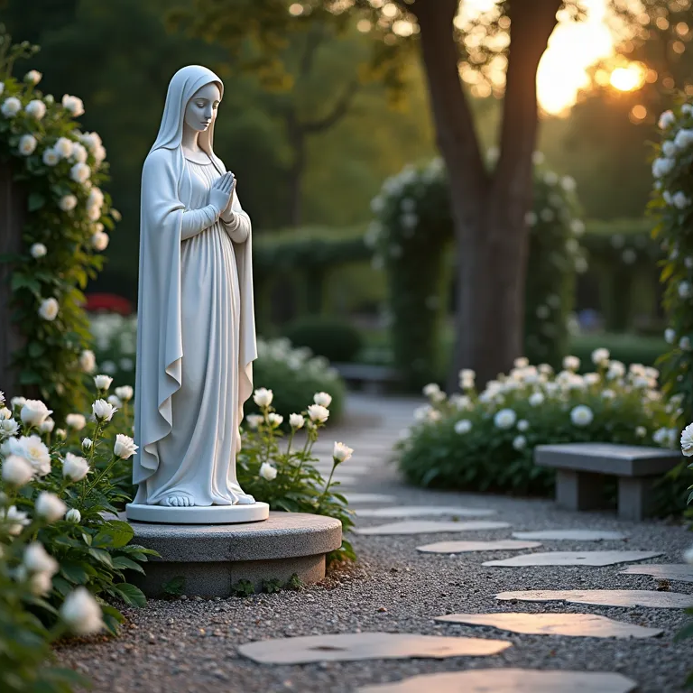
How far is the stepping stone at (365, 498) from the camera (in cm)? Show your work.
Edge pixels: (345, 498), (396, 498)
Actual span ~ 36.2 cm
Span in the image = 396 - 345 = 51 px
Focal length ~ 990 px
Distance from the camera = focal length * actual span / span in the image = 990 * 36.2 / 51 = 702.7 cm
